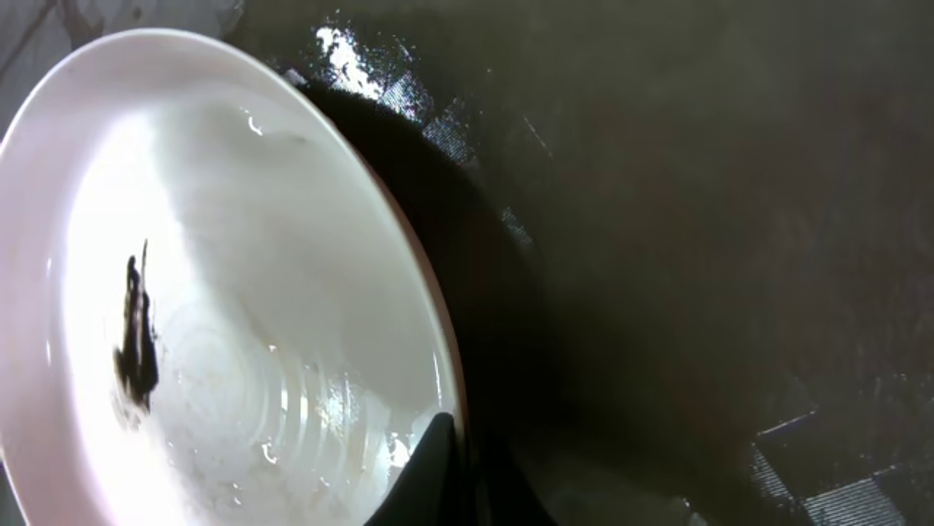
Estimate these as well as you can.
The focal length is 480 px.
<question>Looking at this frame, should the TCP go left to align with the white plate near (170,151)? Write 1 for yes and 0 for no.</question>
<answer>1</answer>
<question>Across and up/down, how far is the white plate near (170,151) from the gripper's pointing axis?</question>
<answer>left: 87 mm and up: 43 mm</answer>
